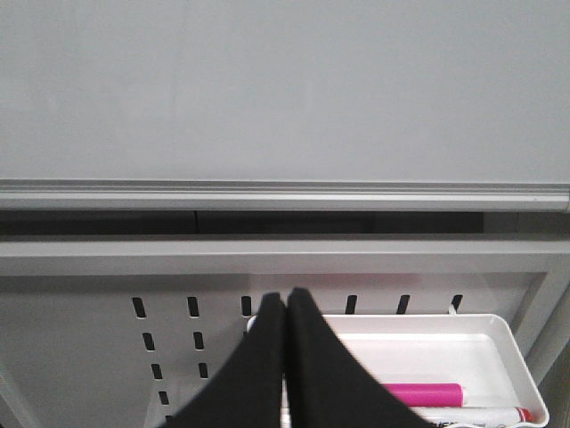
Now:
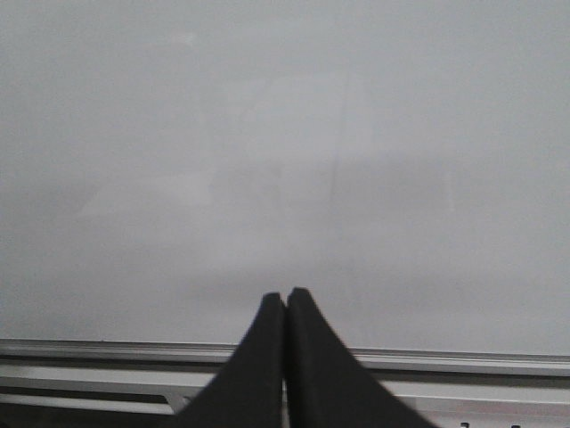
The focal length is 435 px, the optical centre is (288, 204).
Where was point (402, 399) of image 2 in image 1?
[231, 259]
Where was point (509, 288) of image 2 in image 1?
[355, 96]
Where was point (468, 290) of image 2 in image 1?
[310, 97]
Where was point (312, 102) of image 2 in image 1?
out of view
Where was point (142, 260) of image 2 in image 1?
out of view
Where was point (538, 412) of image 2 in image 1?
[376, 270]
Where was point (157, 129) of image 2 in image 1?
out of view
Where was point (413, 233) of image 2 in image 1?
out of view
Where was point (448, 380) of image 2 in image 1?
[285, 237]
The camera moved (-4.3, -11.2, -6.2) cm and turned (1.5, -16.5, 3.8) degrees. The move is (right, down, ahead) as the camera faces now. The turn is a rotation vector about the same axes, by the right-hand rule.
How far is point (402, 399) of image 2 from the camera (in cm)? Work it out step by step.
In image 1: (231, 259)
Lens distortion: small
Without the rotation = (231, 259) rotated by (-1.5, 16.5, -3.8) degrees = (361, 270)
Parallax in y = 270 - 399 = -129 px
Pixels from centre = 270 - 204 = 66 px
Depth = (focal length · move down - pixels from centre · move ahead) / parallax = (435 · (-11.2) - 66 · (-6.2)) / (-129) = (-4872 - (-409.2)) / (-129) = -4462.8 / (-129) = 34.6 cm
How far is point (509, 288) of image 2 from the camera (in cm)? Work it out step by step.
In image 1: (355, 96)
Lens distortion: small
Without the rotation = (355, 96) rotated by (-1.5, 16.5, -3.8) degrees = (484, 90)
Parallax in y = 90 - 288 = -198 px
Pixels from centre = 90 - 204 = -114 px
Depth = (focal length · move down - pixels from centre · move ahead) / parallax = (435 · (-11.2) - (-114) · (-6.2)) / (-198) = (-4872 - 706.8) / (-198) = -5578.8 / (-198) = 28.2 cm
